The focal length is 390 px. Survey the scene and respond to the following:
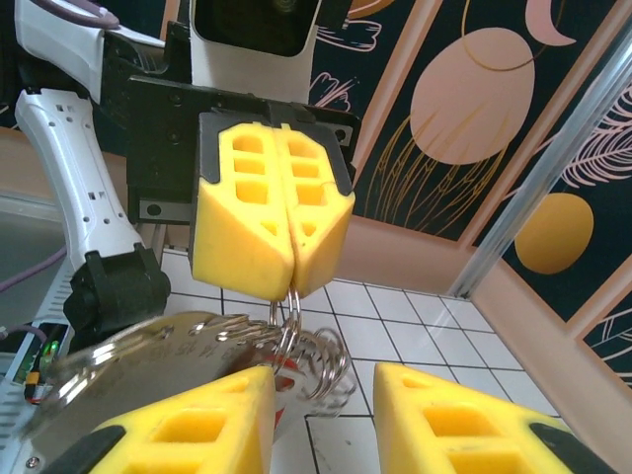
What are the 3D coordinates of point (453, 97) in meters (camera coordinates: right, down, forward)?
(0.255, -0.266, 0.717)

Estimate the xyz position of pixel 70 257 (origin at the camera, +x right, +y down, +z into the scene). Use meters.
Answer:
(-0.245, 0.016, 0.387)

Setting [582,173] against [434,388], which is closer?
[434,388]

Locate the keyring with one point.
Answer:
(314, 360)

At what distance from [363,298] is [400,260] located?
17.9 centimetres

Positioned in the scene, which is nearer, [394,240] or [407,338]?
[407,338]

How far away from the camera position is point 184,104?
146 mm

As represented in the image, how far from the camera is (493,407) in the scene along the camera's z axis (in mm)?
68

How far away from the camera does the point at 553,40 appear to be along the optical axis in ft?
2.290

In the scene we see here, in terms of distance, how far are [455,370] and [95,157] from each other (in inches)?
25.25

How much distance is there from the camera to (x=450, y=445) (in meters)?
0.058

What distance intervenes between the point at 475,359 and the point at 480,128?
448 mm

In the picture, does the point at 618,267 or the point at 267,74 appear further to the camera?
the point at 618,267

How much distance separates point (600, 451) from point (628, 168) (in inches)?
19.74

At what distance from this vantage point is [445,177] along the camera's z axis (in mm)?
810

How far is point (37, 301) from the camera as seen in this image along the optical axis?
0.487 m

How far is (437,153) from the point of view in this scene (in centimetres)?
77.6

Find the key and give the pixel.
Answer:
[284, 379]

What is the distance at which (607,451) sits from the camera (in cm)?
65.1
